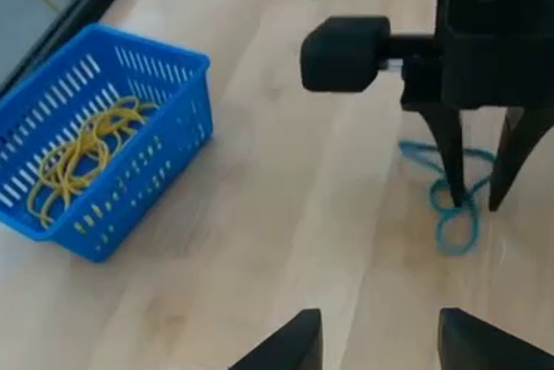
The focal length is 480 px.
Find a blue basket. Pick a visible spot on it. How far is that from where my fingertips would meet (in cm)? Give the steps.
Where the fingertips would meet: pixel (379, 339), depth ≈ 11.0 cm
Blue basket: pixel (112, 64), depth ≈ 35.0 cm
Ahead = object depth - fingertip depth = 35.0 - 11.0 = 24.0 cm
Right of the fingertips ≈ -17.4 cm
Down from the fingertips ≈ -15.8 cm
Straight-line distance = √(ahead² + right² + down²) = √(24.0² + (-17.4)² + (-15.8)²) = 33.6 cm
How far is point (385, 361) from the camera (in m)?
0.249
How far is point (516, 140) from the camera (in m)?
0.244
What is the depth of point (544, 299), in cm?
25.6
